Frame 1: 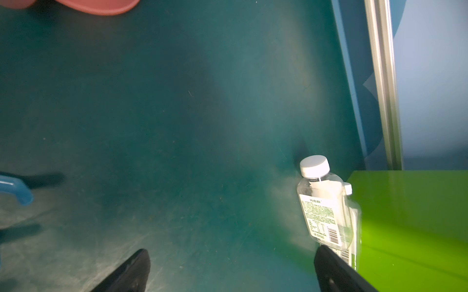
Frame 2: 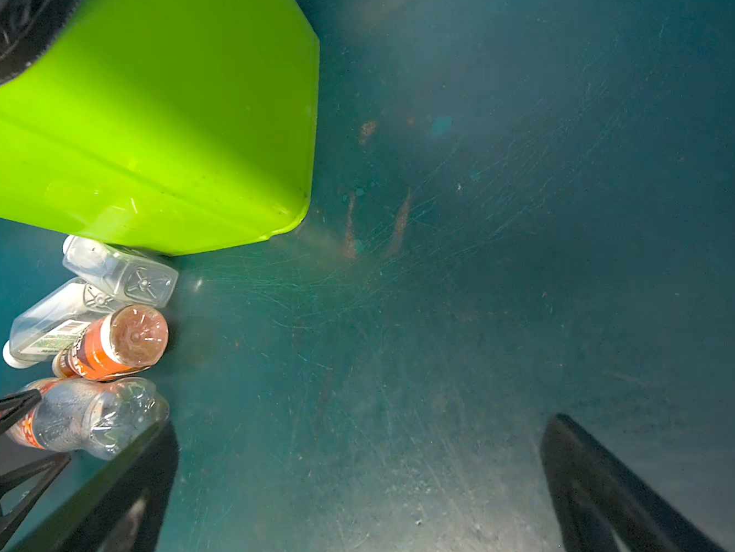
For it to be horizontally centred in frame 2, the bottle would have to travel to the right.
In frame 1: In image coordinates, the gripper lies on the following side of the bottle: left.
